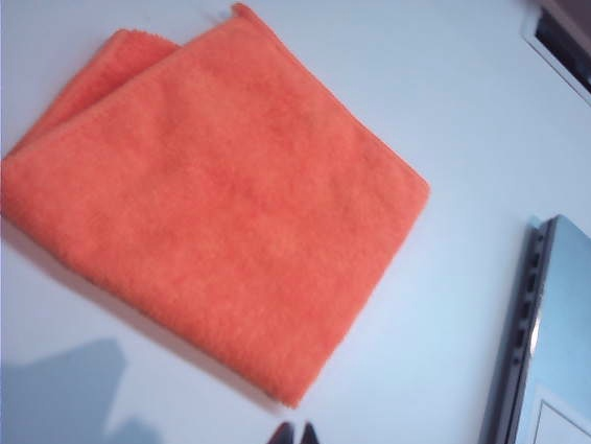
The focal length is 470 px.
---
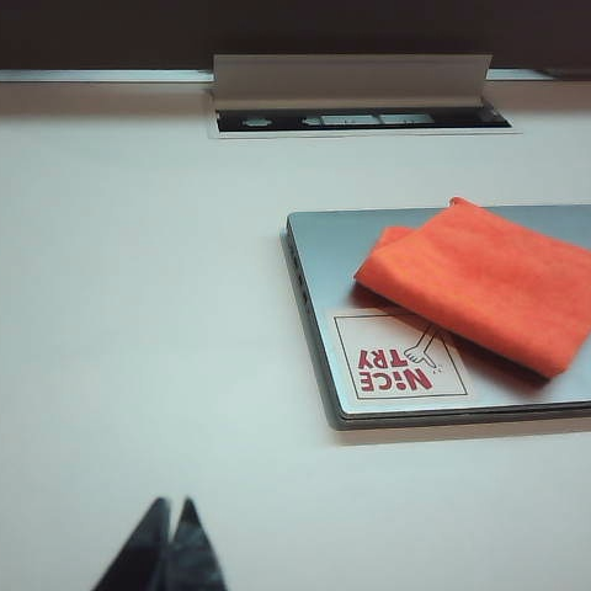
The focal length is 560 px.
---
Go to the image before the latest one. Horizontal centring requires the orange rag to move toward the right.
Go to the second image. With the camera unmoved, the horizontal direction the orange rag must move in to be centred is left.
